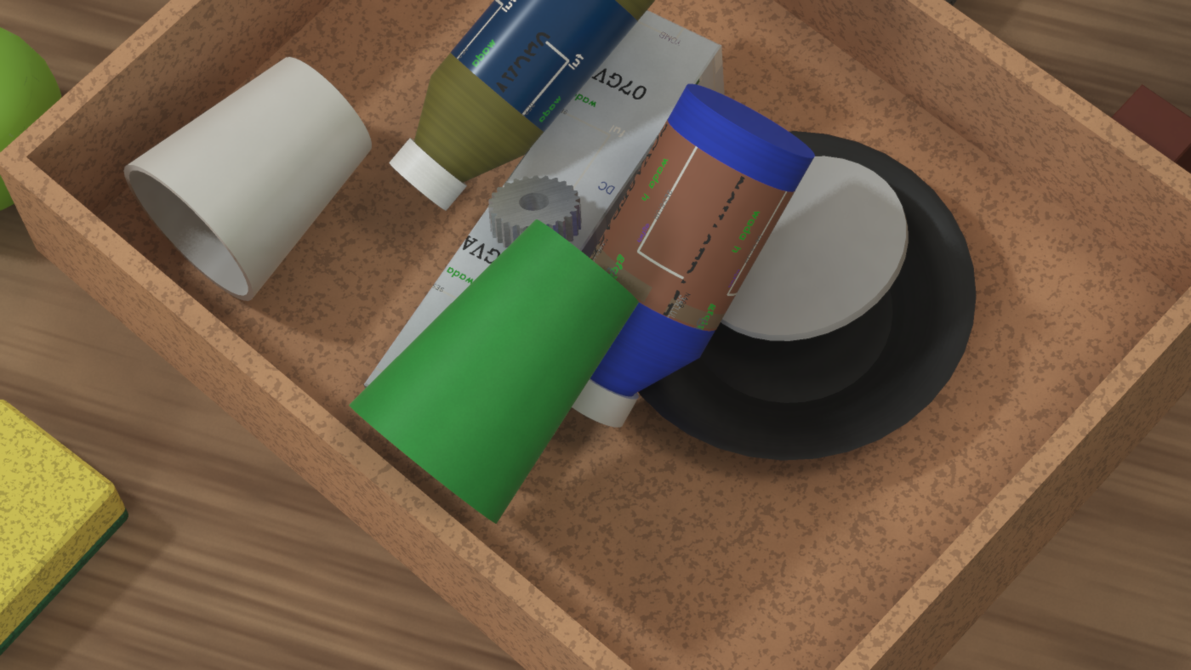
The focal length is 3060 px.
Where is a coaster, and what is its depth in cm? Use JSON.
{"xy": [823, 256], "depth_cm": 121.6}
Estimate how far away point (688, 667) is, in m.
1.174
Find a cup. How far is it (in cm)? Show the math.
Location: (499, 368)
Edge pixels: (421, 466), (588, 257)
Size in pixels = sqrt((588 - 421)^2 + (466 - 257)^2) = 268 px
Actual size: about 9.8 cm
Distance = focal length * actual size / size in pixels = 3060 * 9.8 / 268 = 111.9 cm
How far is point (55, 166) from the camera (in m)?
1.235
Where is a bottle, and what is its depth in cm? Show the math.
Location: (508, 87)
Edge pixels: (465, 35), (558, 113)
Size in pixels = sqrt((558 - 465)^2 + (113 - 35)^2) = 121 px
Actual size: about 4.8 cm
Distance = focal length * actual size / size in pixels = 3060 * 4.8 / 121 = 121.4 cm
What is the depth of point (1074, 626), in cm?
117.4
